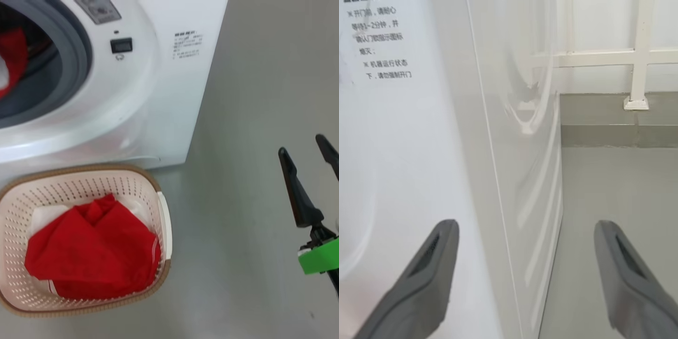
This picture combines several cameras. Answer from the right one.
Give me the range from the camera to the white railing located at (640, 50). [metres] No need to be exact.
0.86
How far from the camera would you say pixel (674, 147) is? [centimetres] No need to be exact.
91
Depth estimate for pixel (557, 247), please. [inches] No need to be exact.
26
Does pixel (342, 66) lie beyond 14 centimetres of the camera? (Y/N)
Y
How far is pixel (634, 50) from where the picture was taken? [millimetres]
881
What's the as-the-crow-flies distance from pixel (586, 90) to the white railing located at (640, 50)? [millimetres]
190
